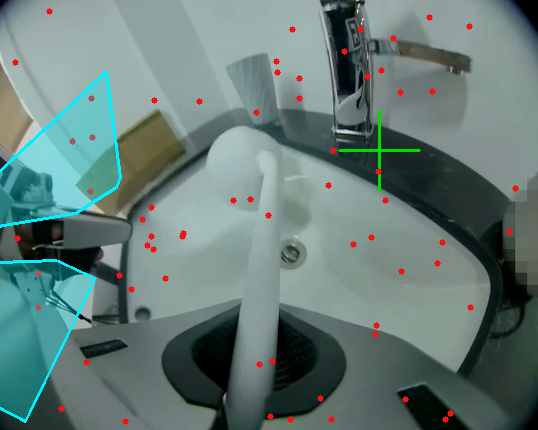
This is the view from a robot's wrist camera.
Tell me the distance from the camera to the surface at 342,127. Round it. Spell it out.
nineteen centimetres
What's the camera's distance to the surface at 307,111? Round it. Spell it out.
twenty-nine centimetres
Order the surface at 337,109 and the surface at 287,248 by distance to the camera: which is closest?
the surface at 337,109
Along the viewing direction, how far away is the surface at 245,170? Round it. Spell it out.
sixteen centimetres
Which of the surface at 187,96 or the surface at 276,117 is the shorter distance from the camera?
the surface at 276,117
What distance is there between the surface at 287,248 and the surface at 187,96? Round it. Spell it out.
sixty-six centimetres
